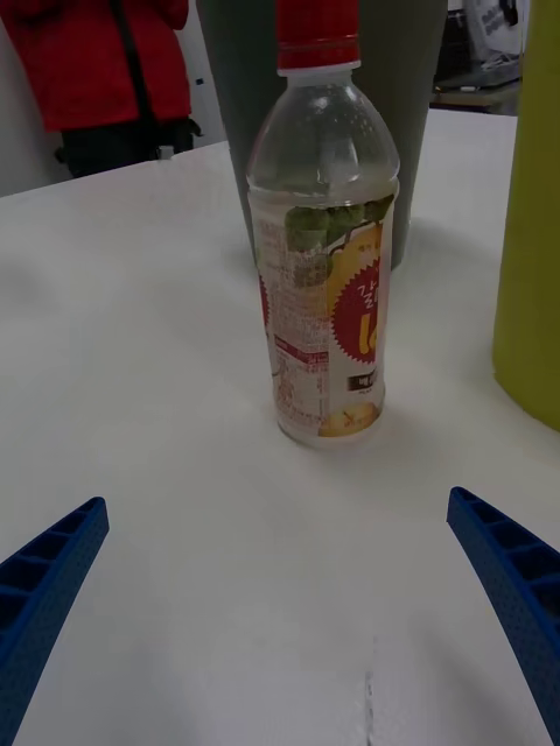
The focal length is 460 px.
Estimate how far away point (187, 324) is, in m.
0.399
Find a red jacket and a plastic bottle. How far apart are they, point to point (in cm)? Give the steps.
Red jacket: pixel (105, 58), depth ≈ 109.6 cm
Plastic bottle: pixel (323, 246), depth ≈ 19.6 cm
Gap in the image plane ≈ 83.5 cm
Depth gap = 109.6 - 19.6 = 90.0 cm
Distance = √(gap in the image plane² + depth gap²) = √(83.5² + 90.0²) = 122.8 cm
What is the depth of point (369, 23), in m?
0.294
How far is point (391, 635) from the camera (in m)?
0.184
